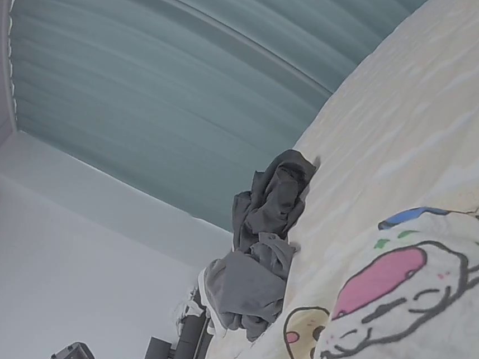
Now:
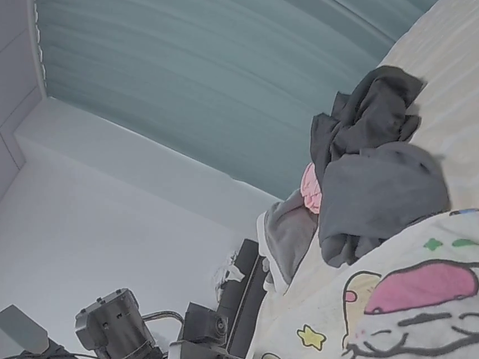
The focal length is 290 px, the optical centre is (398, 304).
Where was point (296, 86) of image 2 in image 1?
[246, 132]
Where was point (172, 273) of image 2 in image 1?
[134, 308]
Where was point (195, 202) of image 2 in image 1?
[156, 239]
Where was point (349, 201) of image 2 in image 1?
[231, 291]
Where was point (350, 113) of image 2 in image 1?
[258, 197]
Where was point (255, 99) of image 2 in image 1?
[209, 144]
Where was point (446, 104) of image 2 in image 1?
[317, 197]
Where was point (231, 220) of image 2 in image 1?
[189, 257]
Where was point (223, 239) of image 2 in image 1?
[182, 274]
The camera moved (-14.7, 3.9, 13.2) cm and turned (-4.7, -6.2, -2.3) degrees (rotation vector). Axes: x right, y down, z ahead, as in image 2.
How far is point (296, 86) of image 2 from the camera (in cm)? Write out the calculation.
Match in image 1: (246, 132)
Lens distortion: too large to triangulate
Depth by eye ≈ 139.1 cm
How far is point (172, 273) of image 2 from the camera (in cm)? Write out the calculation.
Match in image 1: (134, 308)
Lens distortion: too large to triangulate
Depth by eye ≈ 187.1 cm
